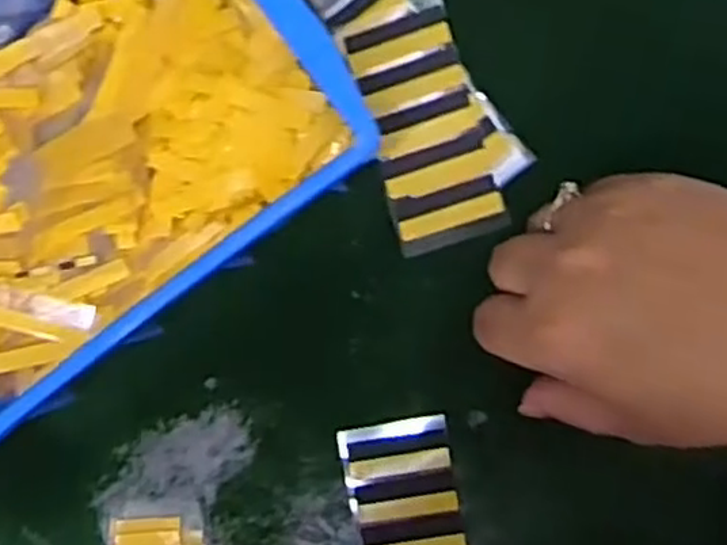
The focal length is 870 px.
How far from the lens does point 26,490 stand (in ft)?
1.214

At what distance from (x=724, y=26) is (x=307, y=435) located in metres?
0.238

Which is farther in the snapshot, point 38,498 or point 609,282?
point 38,498

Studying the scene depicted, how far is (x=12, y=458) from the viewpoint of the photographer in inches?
14.59

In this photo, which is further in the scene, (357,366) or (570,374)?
(357,366)

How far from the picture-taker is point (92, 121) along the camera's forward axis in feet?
1.064

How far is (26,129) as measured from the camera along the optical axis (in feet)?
1.092

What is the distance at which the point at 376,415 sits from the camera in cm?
34.4

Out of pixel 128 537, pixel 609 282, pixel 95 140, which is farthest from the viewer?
pixel 128 537

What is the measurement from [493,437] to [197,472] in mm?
121

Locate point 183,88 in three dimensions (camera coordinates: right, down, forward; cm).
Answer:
(-6.5, -6.7, 31.8)

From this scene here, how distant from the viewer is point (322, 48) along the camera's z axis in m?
0.276

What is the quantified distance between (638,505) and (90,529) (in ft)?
0.723

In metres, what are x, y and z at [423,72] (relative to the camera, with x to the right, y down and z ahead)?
(0.023, -0.076, 0.332)

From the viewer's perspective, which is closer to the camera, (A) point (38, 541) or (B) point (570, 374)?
(B) point (570, 374)

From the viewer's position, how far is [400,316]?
0.340 metres

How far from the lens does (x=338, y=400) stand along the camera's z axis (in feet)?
1.135

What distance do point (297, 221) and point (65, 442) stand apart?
135mm

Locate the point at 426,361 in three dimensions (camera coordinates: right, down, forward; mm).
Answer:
(25, 35, 339)

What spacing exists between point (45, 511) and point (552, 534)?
20.9 cm

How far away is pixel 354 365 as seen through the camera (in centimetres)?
34.4

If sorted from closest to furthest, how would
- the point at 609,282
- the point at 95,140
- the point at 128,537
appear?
the point at 609,282
the point at 95,140
the point at 128,537

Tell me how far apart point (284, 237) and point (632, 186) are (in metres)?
0.143
